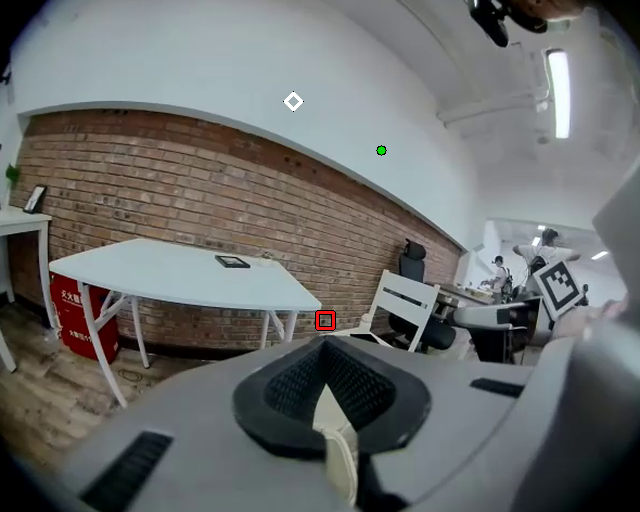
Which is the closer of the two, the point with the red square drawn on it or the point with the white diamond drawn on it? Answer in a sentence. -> Of the point with the red square drawn on it and the point with the white diamond drawn on it, the camera is closer to the point with the white diamond drawn on it.
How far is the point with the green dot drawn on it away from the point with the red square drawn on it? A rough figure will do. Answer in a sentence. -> The distance of the point with the green dot drawn on it from the point with the red square drawn on it is about 53 inches.
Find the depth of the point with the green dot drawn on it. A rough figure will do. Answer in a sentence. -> The point with the green dot drawn on it is at a depth of 40 inches.
